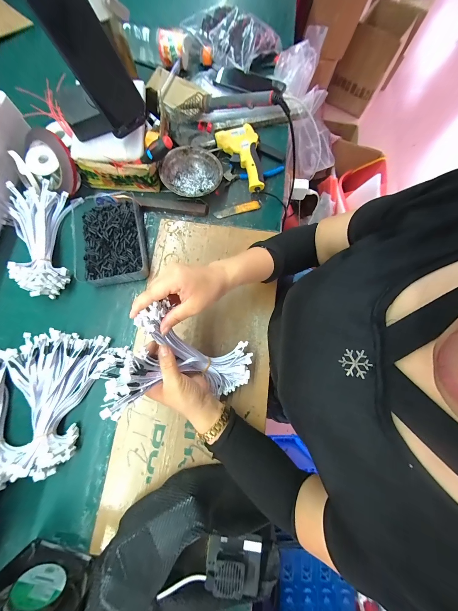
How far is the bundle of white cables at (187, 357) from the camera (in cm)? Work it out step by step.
Opposite edges: (93, 375), (248, 342)
True span parallel to the image plane ≈ 22.9 cm
Span in pixels = √((248 - 93)² + (375 - 342)²) = 158 px
Focal length ≈ 220 px
Depth = focal length · true span / span in pixels = 220 · 22.9 / 158 = 31.9 cm
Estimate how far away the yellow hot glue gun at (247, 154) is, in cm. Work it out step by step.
Opposite edges: (235, 127), (252, 193)
True span parallel to the image plane ≈ 15.0 cm
Span in pixels = √((252 - 235)² + (193 - 127)²) = 68 px
Depth = focal length · true span / span in pixels = 220 · 15.0 / 68 = 48.5 cm
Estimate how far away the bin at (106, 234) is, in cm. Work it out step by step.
Opposite edges: (110, 193), (110, 285)
True span parallel to the image plane ≈ 18.6 cm
Span in pixels = 285 - 193 = 92 px
Depth = focal length · true span / span in pixels = 220 · 18.6 / 92 = 44.5 cm
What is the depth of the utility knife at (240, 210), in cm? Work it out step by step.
Opposite edges: (214, 215), (260, 203)
True span parallel to the image plane ≈ 10.6 cm
Span in pixels = √((260 - 214)² + (215 - 203)²) = 48 px
Depth = focal length · true span / span in pixels = 220 · 10.6 / 48 = 48.6 cm
